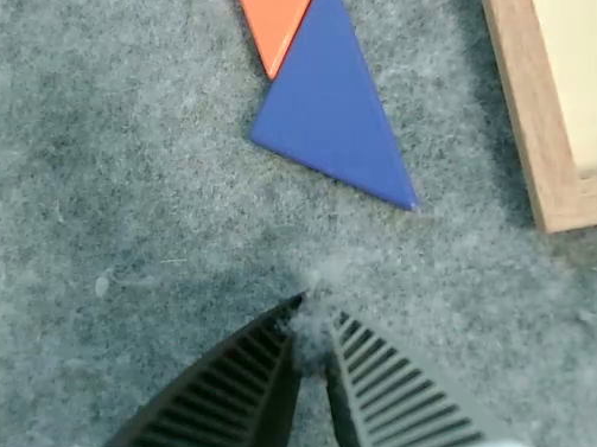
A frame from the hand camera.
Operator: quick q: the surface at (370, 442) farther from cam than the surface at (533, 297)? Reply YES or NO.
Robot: NO
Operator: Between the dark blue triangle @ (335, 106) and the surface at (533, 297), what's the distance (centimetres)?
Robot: 6.8
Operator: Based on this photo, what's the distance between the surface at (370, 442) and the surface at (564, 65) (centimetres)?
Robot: 10.4
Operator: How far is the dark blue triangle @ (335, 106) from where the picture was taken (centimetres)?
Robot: 13.5
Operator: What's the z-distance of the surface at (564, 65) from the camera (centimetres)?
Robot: 13.1
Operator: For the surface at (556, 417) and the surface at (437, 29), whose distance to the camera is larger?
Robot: surface at (437, 29)
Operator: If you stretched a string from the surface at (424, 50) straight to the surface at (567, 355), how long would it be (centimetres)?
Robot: 8.5
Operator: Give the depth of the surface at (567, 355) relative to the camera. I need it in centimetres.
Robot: 12.4
